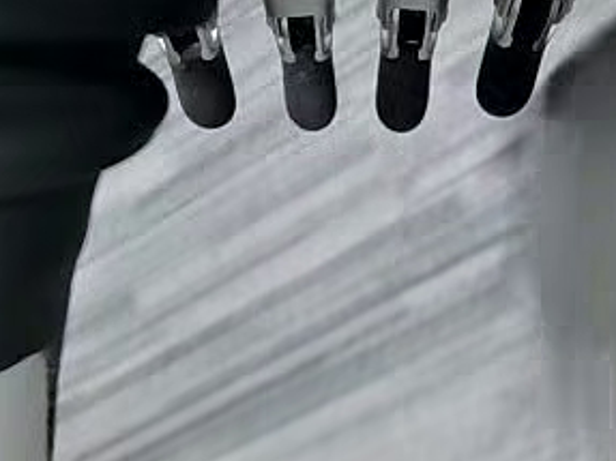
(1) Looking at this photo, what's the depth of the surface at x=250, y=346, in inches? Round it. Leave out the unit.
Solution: 26
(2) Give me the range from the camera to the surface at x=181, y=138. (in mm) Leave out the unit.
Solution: 689
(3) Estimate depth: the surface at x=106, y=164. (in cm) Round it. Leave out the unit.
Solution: 7
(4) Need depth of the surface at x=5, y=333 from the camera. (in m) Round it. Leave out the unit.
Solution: 0.07
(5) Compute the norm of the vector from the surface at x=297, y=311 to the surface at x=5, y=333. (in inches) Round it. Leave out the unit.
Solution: 23
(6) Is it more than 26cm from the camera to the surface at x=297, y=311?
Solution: Yes
